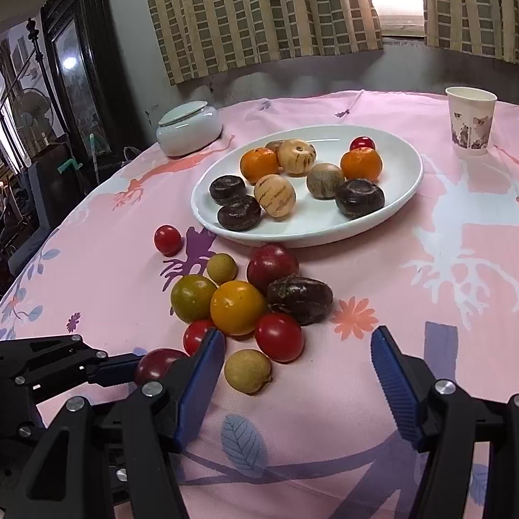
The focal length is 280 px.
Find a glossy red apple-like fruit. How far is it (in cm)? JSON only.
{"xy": [155, 363], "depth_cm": 14.6}
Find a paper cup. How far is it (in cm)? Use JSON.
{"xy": [471, 106], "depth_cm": 26.4}
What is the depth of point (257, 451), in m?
0.137
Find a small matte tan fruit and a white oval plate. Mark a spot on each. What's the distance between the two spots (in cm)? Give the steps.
Small matte tan fruit: at (273, 190), depth ≈ 25.1 cm
White oval plate: at (314, 222), depth ≈ 26.5 cm
Difference across the image ≈ 4.6 cm
Depth difference = 26.5 - 25.1 = 1.4 cm
Total distance = sqrt(difference across the image^2 + depth difference^2) = sqrt(4.6^2 + 1.4^2) = 4.8 cm
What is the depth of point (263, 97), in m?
1.055
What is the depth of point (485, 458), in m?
0.103
